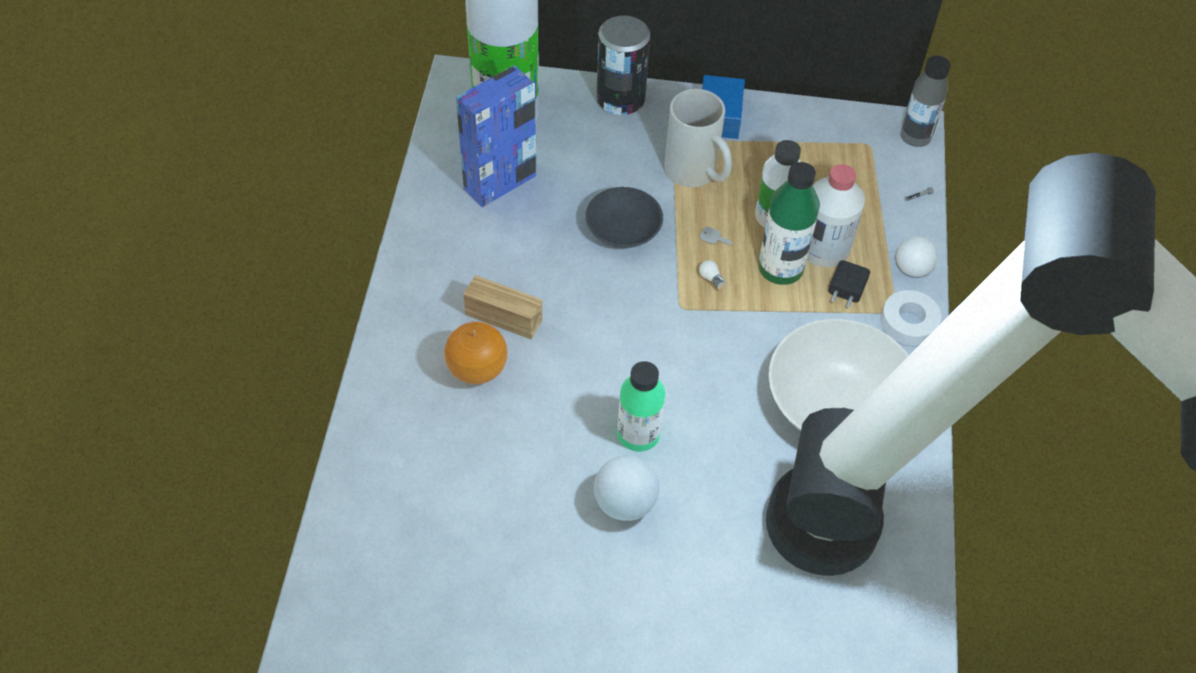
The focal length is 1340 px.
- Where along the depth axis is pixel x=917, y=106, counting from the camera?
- 1.72 metres.
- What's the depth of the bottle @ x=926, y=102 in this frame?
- 1.71 metres.
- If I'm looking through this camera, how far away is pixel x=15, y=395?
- 2.28 metres.
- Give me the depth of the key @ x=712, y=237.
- 1.67 metres.
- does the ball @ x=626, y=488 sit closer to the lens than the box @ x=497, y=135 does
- Yes.
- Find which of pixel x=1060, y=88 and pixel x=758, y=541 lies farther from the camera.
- Pixel x=1060, y=88.
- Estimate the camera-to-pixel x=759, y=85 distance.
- 2.17 metres.
